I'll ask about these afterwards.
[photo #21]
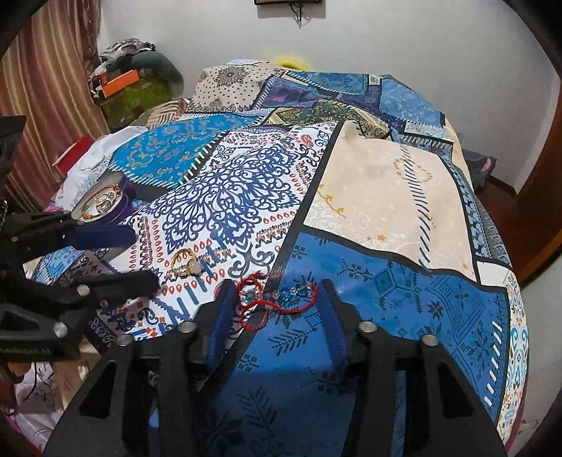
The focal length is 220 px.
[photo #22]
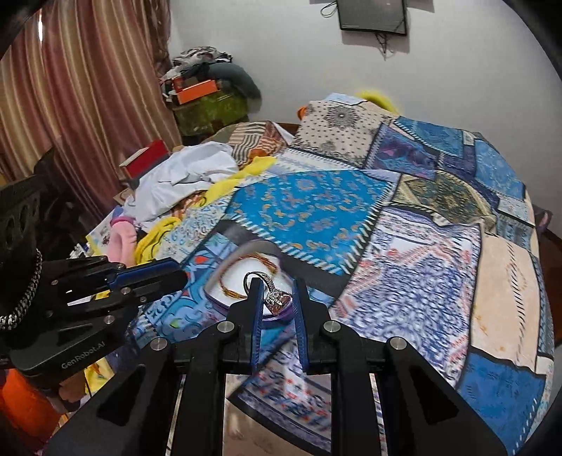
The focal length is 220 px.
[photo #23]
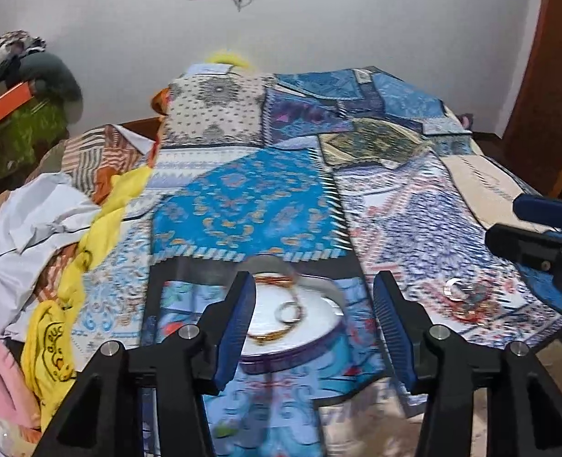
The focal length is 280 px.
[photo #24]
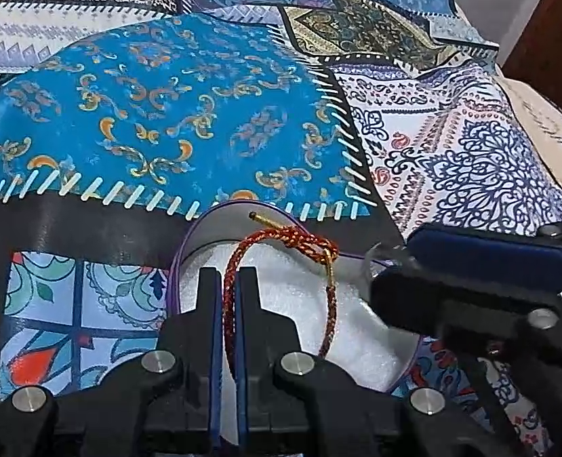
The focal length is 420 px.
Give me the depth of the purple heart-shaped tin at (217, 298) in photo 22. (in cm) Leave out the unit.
21.9
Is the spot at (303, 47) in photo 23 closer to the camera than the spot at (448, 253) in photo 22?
no
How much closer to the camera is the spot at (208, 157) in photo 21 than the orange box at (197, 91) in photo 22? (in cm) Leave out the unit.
91.4
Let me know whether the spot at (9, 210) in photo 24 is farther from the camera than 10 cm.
yes
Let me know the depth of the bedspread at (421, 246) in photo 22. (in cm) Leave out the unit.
23.6
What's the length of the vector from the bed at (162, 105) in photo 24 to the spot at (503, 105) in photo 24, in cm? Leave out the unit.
25.0
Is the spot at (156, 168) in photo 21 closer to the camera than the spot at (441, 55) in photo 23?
yes
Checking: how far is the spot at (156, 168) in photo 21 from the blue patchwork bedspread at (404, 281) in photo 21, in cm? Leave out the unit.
33.0
